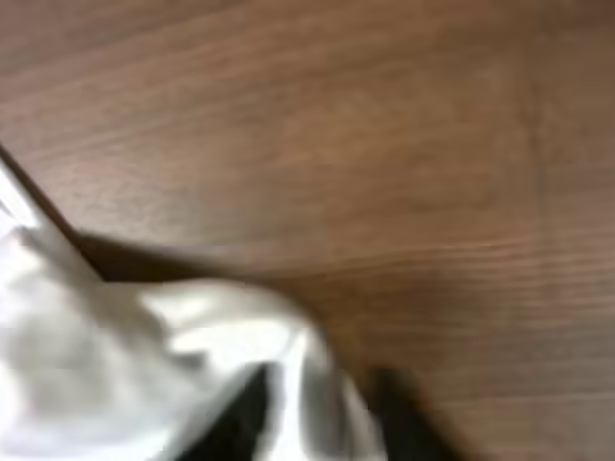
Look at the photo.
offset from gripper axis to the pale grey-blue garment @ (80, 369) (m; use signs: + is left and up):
[0.112, -0.066]
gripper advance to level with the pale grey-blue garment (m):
0.073
